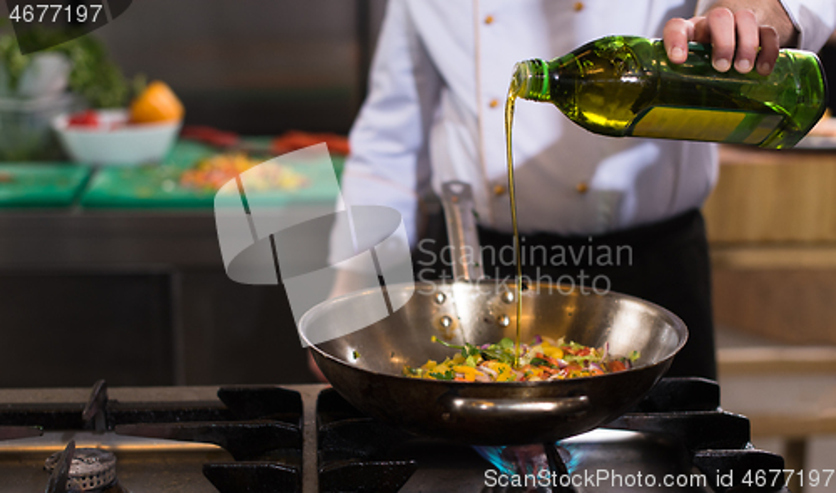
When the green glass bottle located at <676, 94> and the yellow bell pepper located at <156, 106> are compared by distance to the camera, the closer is the green glass bottle.
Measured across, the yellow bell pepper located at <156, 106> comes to 0.09m.
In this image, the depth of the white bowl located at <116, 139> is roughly 2.00m.
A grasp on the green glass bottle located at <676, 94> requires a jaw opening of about 0.08m.
